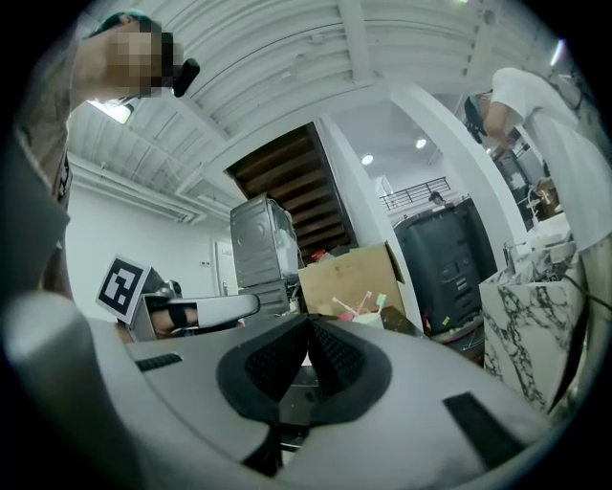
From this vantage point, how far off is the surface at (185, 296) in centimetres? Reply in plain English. The distance from the camera to the surface at (185, 296) is 186 centimetres.
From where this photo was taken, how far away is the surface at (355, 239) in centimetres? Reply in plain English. The surface at (355, 239) is at a depth of 265 centimetres.
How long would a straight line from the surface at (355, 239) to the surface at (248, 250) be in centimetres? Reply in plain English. The estimated distance from the surface at (248, 250) to the surface at (355, 239) is 201 centimetres.
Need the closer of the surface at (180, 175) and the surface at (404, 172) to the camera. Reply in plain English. Of the two, the surface at (180, 175) and the surface at (404, 172), the one nearest the camera is the surface at (180, 175).
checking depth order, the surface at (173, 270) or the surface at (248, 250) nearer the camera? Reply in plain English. Between the surface at (173, 270) and the surface at (248, 250), the one closer to the camera is the surface at (248, 250).
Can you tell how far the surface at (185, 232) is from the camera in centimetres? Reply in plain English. In this image, the depth of the surface at (185, 232) is roughly 215 centimetres.
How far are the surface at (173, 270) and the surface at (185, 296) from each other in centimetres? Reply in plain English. The surface at (185, 296) lies at a distance from the surface at (173, 270) of about 46 centimetres.
